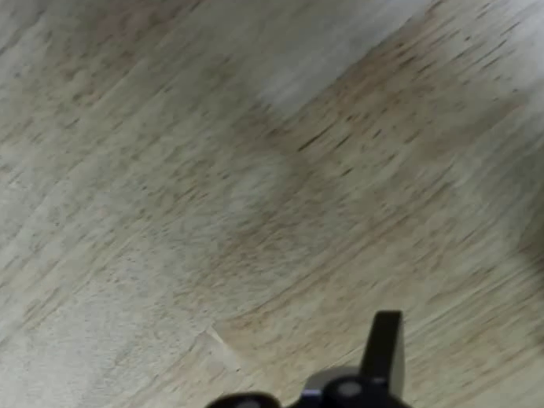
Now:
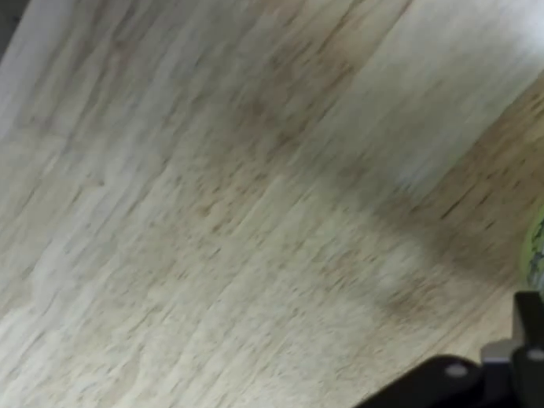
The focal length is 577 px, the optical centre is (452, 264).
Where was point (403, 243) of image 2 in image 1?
[258, 167]
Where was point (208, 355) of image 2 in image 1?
[48, 237]
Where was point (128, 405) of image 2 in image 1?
out of view
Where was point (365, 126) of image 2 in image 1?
[233, 29]
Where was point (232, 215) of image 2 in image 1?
[94, 87]
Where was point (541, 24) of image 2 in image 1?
out of view
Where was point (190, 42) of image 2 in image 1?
out of view
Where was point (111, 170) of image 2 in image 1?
out of view
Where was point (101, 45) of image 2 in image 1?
out of view
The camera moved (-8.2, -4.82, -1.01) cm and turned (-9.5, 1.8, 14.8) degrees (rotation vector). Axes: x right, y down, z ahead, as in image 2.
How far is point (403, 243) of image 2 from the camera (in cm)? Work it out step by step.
Same point in image 1: (258, 167)
Lens distortion: small
Without the rotation = (258, 167) rotated by (9.5, -1.8, -14.8) degrees = (198, 123)
Parallax in x = 198 - 403 = -205 px
Pixels from centre = 198 - 452 = -254 px
Depth = (focal length * move right - pixels from centre * move ahead) / parallax = (577 * (-8.2) - (-254) * (-1.01)) / (-205) = (-4731.4 - 256.54) / (-205) = -4987.94 / (-205) = 24.3 cm
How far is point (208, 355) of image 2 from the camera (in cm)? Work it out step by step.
Same point in image 1: (48, 237)
Lens distortion: small
Without the rotation = (48, 237) rotated by (9.5, -1.8, -14.8) degrees = (12, 250)
Parallax in x = 12 - 208 = -196 px
Pixels from centre = 12 - 452 = -440 px
Depth = (focal length * move right - pixels from centre * move ahead) / parallax = (577 * (-8.2) - (-440) * (-1.01)) / (-196) = (-4731.4 - 444.4) / (-196) = -5175.8 / (-196) = 26.4 cm
